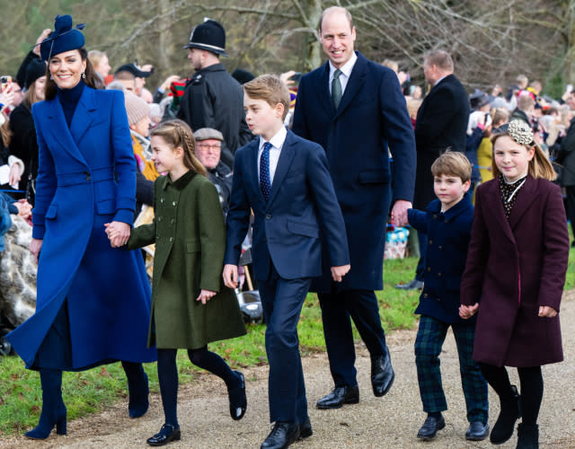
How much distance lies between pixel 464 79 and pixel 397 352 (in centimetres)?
2225

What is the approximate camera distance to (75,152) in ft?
32.2

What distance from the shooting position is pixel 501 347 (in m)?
8.48

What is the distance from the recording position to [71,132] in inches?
391

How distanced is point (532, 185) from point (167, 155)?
2.14m

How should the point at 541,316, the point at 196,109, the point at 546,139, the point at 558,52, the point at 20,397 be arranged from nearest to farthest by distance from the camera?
the point at 541,316, the point at 20,397, the point at 196,109, the point at 546,139, the point at 558,52

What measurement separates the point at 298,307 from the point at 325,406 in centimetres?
159

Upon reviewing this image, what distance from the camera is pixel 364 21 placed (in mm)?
30172

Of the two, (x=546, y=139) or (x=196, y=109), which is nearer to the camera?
(x=196, y=109)

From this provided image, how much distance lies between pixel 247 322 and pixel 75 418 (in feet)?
15.0

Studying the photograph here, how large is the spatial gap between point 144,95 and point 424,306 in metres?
12.5

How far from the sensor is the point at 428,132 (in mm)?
15953

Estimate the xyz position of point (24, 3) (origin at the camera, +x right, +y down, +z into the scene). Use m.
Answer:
(-5.64, -4.75, 37.94)

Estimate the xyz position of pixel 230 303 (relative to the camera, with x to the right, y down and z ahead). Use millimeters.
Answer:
(-313, 436, 9695)

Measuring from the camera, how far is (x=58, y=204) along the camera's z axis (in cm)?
990

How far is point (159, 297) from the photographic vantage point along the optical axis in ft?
31.1

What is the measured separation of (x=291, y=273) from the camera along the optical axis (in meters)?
8.91

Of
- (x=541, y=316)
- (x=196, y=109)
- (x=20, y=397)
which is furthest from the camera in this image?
(x=196, y=109)

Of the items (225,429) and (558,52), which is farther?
(558,52)

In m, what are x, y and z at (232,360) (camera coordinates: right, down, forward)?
(-0.41, 1.02, 13.21)

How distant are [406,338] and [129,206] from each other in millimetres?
5443

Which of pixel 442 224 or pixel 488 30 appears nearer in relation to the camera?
pixel 442 224

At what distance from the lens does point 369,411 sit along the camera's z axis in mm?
10312
